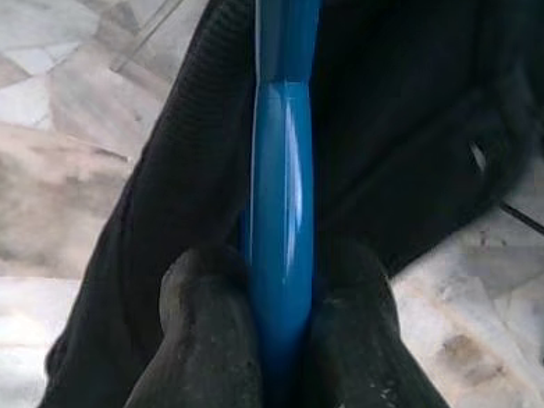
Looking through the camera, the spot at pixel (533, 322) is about 1.051 metres away.
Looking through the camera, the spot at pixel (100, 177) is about 1.024 metres away.
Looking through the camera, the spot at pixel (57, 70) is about 1.182 metres away.
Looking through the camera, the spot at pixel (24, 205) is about 0.945 metres away.
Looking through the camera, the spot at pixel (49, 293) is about 0.855 metres away.
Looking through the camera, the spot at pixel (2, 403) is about 0.735 metres away.
